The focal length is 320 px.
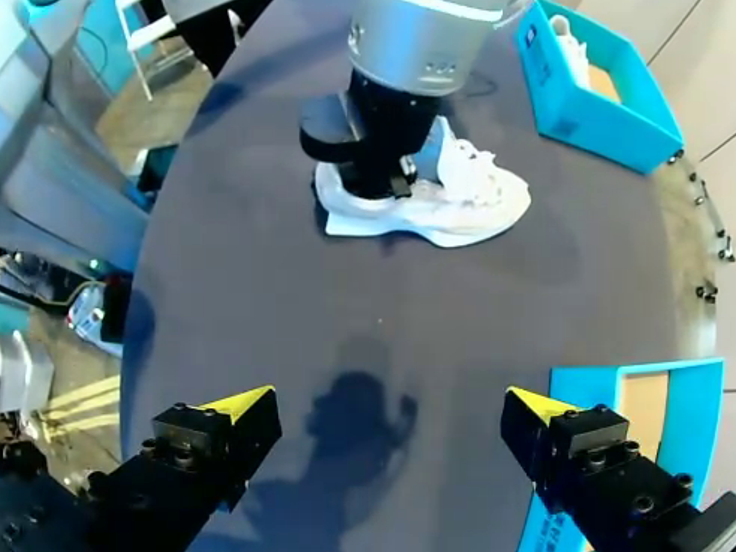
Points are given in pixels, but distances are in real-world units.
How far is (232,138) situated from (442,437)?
0.558m

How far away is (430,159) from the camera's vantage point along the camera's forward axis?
1.125ft

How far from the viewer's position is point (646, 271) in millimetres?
408

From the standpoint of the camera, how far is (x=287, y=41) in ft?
1.756

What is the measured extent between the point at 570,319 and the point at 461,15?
16.49 inches

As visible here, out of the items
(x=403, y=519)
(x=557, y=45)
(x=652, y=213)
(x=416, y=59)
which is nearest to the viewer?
(x=416, y=59)

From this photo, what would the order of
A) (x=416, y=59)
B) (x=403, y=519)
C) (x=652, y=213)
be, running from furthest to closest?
(x=652, y=213), (x=403, y=519), (x=416, y=59)

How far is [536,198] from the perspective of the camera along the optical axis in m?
0.439

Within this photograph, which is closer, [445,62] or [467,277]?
[445,62]

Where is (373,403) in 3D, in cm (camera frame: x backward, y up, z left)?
(-37.0, -15.8, -0.5)

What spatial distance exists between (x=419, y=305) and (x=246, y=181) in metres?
0.316

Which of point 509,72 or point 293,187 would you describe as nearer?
point 293,187

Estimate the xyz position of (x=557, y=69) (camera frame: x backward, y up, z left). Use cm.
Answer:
(-38.2, 35.9, -31.6)

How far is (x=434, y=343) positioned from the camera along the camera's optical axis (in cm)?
38.8

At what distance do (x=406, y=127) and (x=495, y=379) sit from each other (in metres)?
0.323

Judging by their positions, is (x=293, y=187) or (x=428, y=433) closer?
(x=428, y=433)

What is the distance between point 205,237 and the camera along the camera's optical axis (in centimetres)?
42.3

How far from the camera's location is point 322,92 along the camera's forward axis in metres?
0.489

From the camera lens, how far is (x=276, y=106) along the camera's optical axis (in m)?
0.482

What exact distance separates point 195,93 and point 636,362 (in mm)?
2239

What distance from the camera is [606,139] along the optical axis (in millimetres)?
418

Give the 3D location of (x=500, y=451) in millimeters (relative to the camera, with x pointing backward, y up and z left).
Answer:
(-350, -237, -174)

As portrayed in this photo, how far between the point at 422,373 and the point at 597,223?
0.390m
